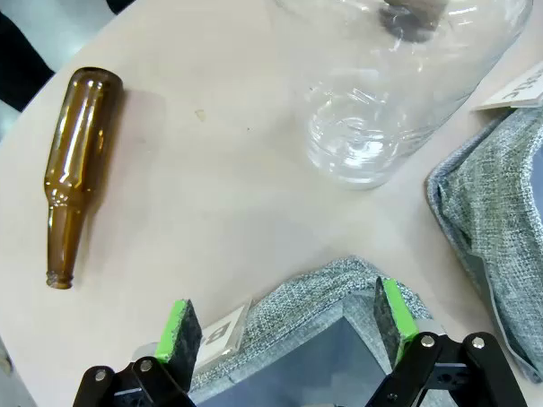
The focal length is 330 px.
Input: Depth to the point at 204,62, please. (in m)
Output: 0.275 m
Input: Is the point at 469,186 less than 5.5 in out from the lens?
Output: no
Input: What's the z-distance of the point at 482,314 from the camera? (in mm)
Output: 212 mm
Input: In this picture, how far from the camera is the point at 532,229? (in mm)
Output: 118 mm
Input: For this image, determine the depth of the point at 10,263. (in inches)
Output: 11.3 in
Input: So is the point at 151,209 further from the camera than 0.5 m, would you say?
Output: no
